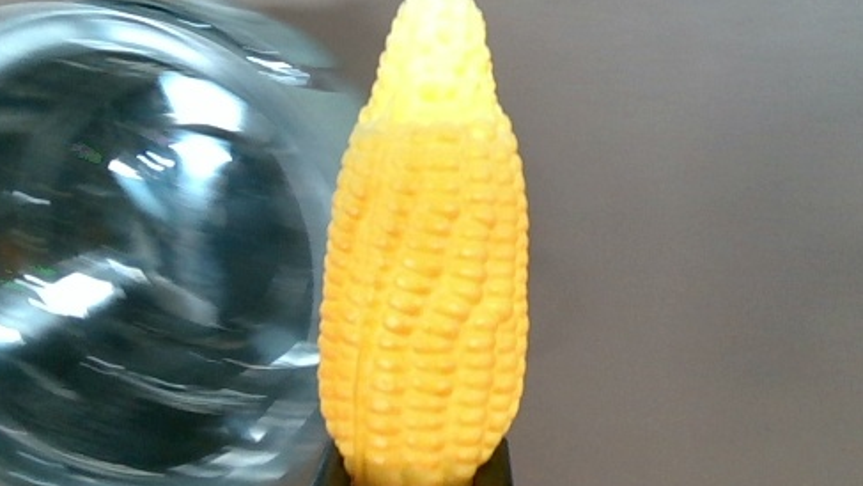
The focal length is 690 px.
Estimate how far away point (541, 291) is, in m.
0.42
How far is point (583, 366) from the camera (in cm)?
42.2
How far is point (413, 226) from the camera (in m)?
0.15
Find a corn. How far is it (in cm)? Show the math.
Position in the image: (426, 321)
Edge pixels: (323, 306), (525, 306)
Apparent span = 525 − 323 = 202 px
Actual span ≈ 4.7 cm
Depth = focal length × actual span / apparent span = 690 × 4.7 / 202 = 16.1 cm
